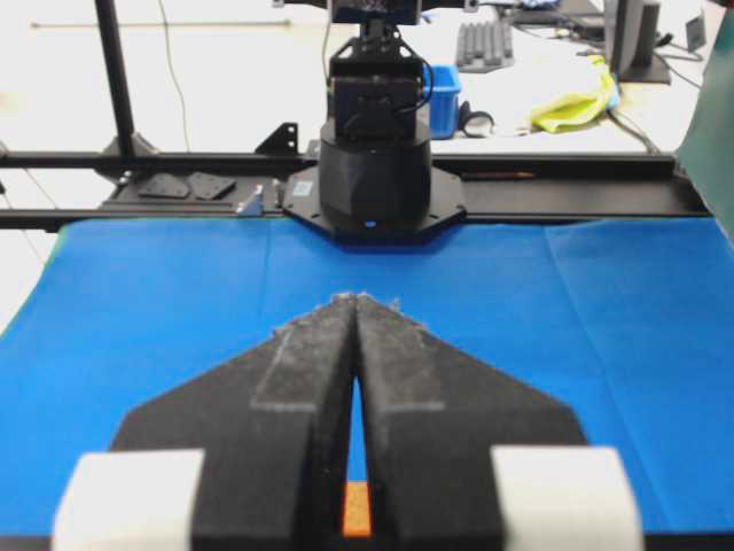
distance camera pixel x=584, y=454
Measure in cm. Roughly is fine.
The depth is 8cm.
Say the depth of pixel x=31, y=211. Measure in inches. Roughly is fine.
Roughly 32in from the viewpoint.
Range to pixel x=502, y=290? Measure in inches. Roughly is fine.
Estimated at 27in.
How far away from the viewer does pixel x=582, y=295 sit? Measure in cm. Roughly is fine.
That's 68cm.
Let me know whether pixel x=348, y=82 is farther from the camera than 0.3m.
Yes.
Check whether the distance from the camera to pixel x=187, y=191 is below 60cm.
No.
